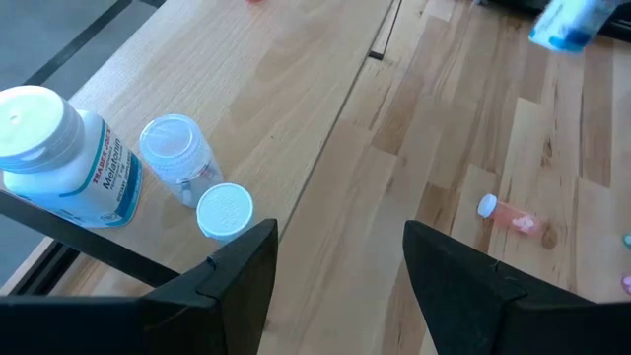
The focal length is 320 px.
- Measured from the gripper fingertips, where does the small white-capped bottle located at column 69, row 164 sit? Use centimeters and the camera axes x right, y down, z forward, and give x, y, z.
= (-12.8, -2.7, 4.1)
